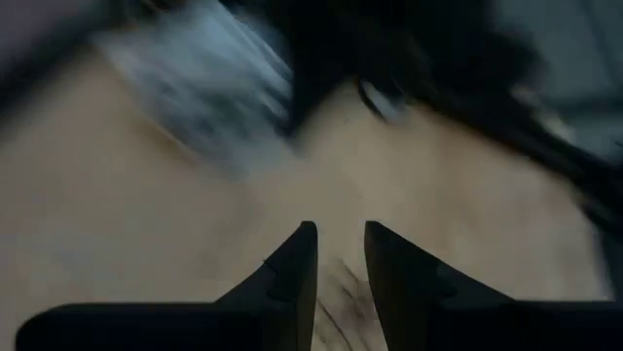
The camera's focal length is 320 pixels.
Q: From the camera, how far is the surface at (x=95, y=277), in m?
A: Its depth is about 0.250 meters.
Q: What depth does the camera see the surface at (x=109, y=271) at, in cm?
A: It's about 25.5 centimeters away.
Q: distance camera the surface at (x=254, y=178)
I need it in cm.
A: The camera is 33.8 centimeters from the surface at (x=254, y=178).
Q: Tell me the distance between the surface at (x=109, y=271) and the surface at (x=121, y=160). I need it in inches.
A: They're about 4.1 inches apart.
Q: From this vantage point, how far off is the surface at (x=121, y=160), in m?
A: The depth is 0.300 meters.
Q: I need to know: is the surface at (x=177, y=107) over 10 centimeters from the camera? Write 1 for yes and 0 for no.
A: 1
